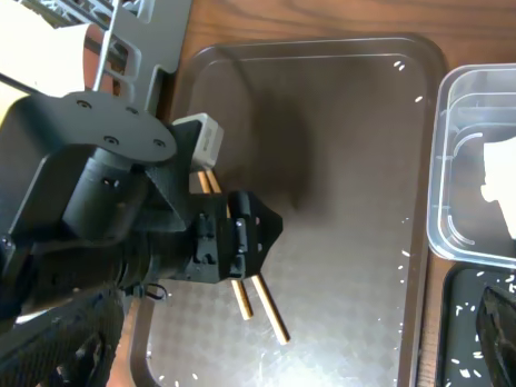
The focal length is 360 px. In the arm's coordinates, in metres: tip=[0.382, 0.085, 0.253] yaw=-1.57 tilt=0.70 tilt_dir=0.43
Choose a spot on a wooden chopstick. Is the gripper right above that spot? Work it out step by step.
Wooden chopstick: pixel (271, 313)
Where the gripper would land: (387, 274)
Error right in the picture ≈ -0.114 m
Error up in the picture ≈ -0.039 m
Picture right, in the arm's axes = (cos(yaw), sin(yaw)) = (cos(-1.57), sin(-1.57)) = (0.001, -1.000)
Picture up, in the arm's axes = (-sin(yaw), cos(yaw)) = (1.000, 0.001)
Move = error right × picture right + error up × picture up = -0.114 × (0.001, -1.000) + (-0.039) × (1.000, 0.001) = (-0.039, 0.114) m
Target = tip + move = (0.382, 0.085) + (-0.039, 0.114) = (0.343, 0.199) m
Distance to move = √((-0.039)² + 0.114²) = 0.120 m
Lined up (within 0.02 m)? 0.120 ≥ 0.02, so no
